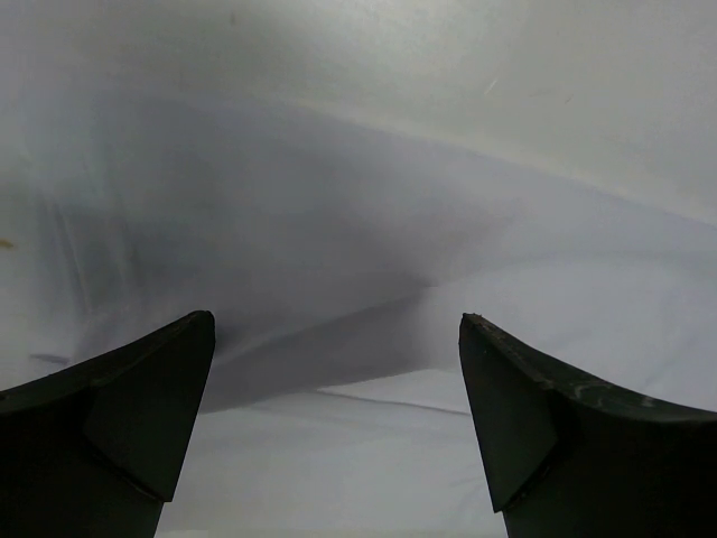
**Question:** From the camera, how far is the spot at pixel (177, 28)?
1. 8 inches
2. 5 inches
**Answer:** 2. 5 inches

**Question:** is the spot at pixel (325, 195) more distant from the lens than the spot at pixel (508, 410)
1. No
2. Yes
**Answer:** 2. Yes

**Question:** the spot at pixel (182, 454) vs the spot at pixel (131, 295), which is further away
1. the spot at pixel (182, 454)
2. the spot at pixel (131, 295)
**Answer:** 2. the spot at pixel (131, 295)

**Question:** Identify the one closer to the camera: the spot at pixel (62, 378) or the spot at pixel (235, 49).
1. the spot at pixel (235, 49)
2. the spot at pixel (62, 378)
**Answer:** 2. the spot at pixel (62, 378)

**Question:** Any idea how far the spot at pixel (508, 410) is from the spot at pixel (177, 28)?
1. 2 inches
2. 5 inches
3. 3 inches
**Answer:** 2. 5 inches

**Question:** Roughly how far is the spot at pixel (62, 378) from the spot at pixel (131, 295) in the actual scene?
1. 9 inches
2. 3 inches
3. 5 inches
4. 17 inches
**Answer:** 2. 3 inches

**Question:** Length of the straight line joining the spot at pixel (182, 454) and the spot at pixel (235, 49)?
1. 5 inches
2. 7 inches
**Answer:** 1. 5 inches

